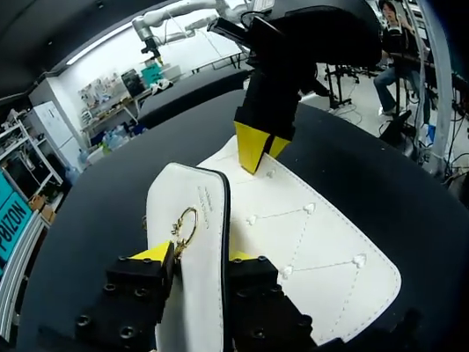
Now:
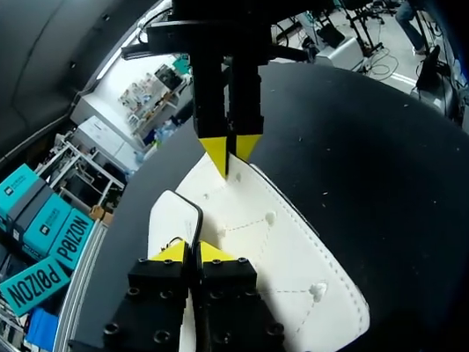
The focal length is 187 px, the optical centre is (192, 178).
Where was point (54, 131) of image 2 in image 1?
[10, 105]
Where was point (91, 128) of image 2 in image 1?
[44, 113]
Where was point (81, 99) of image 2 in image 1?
[45, 79]
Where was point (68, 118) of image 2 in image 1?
[26, 96]
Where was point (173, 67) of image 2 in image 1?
[141, 74]
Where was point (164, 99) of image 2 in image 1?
[121, 104]
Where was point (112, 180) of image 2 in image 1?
[52, 173]
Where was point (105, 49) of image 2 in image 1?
[86, 36]
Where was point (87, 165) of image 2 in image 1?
[31, 151]
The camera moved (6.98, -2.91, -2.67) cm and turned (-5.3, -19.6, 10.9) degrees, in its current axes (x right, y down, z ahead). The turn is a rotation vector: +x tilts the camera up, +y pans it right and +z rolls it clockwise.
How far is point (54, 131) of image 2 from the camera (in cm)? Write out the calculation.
Same point in image 1: (10, 105)
Lens distortion: too large to triangulate
Estimated depth ~ 372.2 cm
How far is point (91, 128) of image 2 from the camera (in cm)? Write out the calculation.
Same point in image 1: (44, 113)
Lens distortion: too large to triangulate
Estimated depth ~ 379.9 cm
